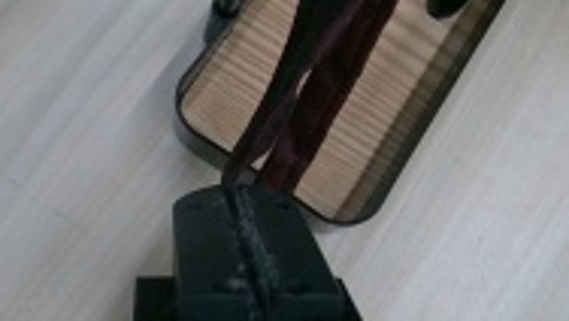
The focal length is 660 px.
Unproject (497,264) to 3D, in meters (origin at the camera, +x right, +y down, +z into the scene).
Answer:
(0.096, 0.049, 0.320)

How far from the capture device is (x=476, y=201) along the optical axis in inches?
12.81

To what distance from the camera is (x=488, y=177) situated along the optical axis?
1.082ft

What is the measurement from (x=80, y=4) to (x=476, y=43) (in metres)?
0.188

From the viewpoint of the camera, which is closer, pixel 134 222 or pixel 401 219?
pixel 134 222

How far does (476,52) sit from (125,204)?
0.187 metres

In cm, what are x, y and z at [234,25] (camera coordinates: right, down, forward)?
(-2.4, -6.2, 30.6)

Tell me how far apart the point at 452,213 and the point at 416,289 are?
4.0cm

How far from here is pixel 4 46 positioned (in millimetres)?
291

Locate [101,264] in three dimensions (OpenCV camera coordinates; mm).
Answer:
(-80, 46, 278)

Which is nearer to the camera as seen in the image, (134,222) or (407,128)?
(134,222)

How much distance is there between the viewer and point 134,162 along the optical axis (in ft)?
0.959

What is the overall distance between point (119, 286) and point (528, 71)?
0.735 ft

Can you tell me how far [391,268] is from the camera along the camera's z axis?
1.011 ft

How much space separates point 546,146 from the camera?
340 mm

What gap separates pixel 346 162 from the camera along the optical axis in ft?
1.005

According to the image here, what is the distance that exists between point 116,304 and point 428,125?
0.515 feet

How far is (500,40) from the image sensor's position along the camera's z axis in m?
0.349

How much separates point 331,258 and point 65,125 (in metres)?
0.135

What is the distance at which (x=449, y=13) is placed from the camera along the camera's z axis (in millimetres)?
132
